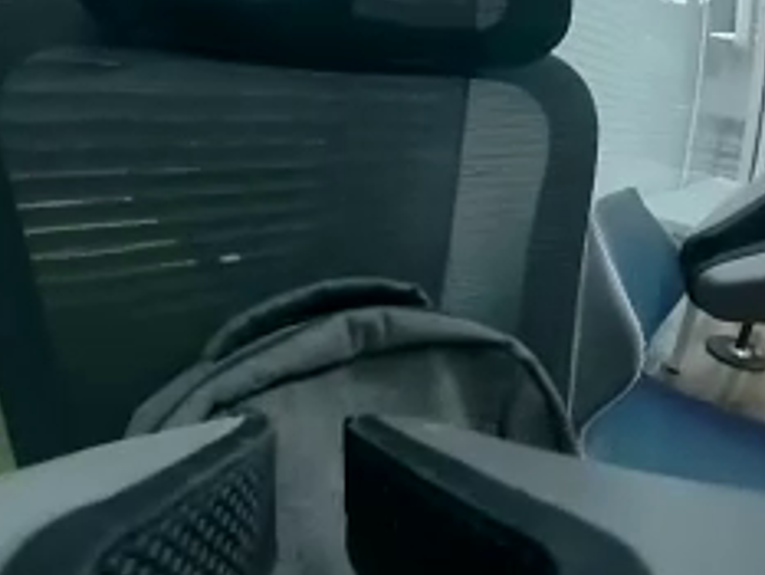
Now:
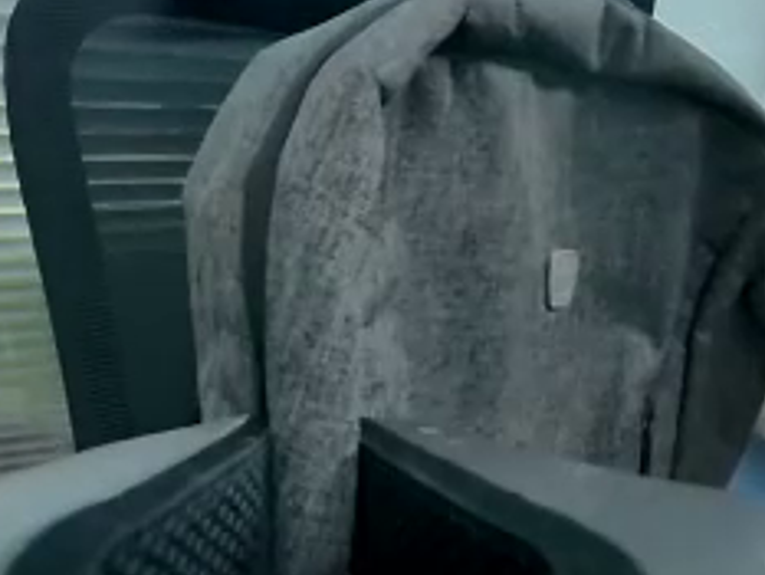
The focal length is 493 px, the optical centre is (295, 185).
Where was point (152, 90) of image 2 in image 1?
[81, 127]
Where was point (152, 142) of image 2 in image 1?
[84, 184]
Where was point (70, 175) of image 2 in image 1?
[2, 220]
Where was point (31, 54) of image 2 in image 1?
out of view
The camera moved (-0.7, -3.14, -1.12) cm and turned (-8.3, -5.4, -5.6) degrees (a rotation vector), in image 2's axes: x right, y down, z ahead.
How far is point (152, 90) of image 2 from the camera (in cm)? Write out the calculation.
Match in image 1: (81, 127)
Lens distortion: too large to triangulate
Estimated depth ≈ 32.6 cm
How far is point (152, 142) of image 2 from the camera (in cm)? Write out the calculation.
Match in image 1: (84, 184)
Lens distortion: too large to triangulate
Estimated depth ≈ 33.8 cm
